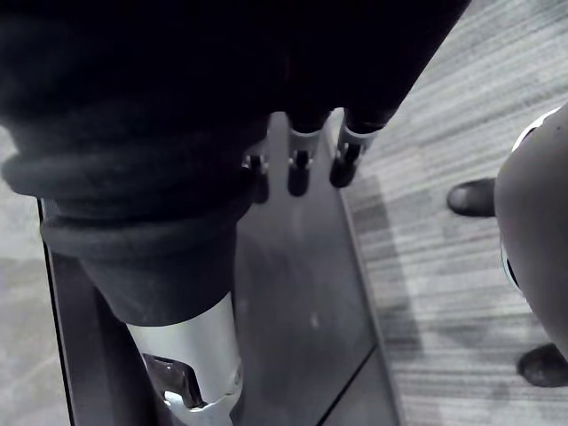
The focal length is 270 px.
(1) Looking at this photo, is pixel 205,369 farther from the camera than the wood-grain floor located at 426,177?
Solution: nope
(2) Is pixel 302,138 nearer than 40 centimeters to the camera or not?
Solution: yep
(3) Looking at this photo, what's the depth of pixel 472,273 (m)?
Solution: roughly 0.530 meters
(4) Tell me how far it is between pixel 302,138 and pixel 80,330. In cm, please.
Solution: roughly 14.4 centimeters
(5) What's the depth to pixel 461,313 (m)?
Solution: roughly 0.541 meters
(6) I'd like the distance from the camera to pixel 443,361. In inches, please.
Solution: roughly 22.1 inches
